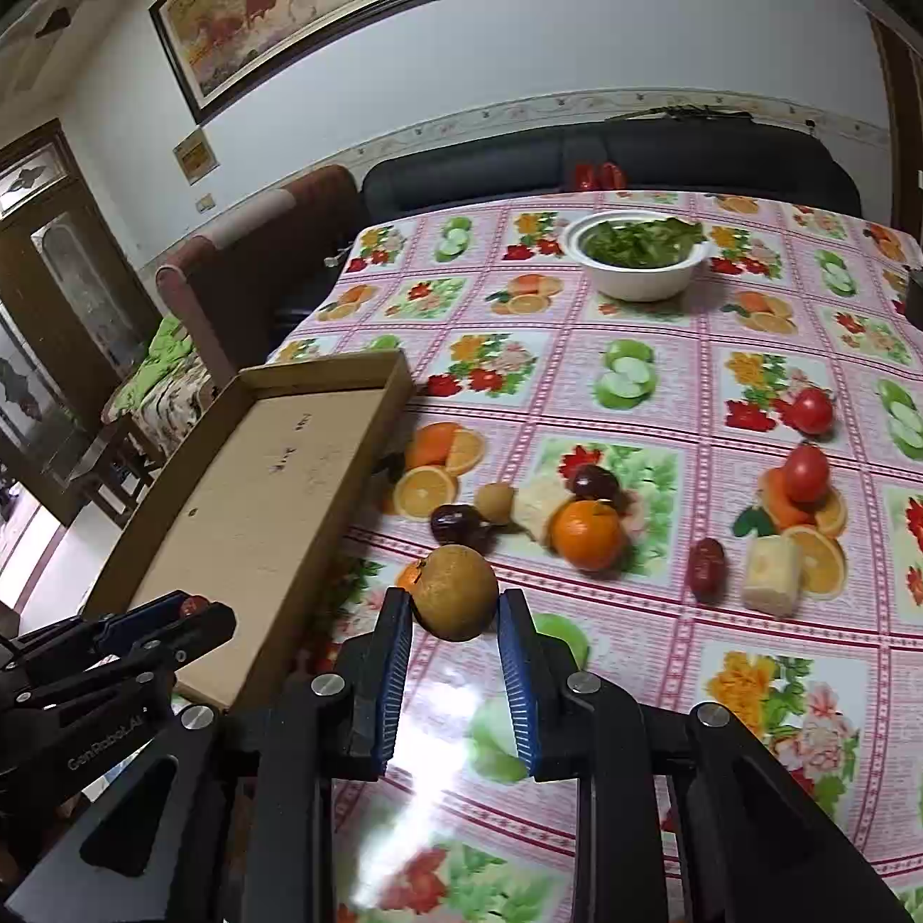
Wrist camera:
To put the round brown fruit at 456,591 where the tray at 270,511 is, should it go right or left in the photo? left
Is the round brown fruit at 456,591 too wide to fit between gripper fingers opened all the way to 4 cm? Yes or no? No
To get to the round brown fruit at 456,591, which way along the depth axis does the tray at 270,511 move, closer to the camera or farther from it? closer
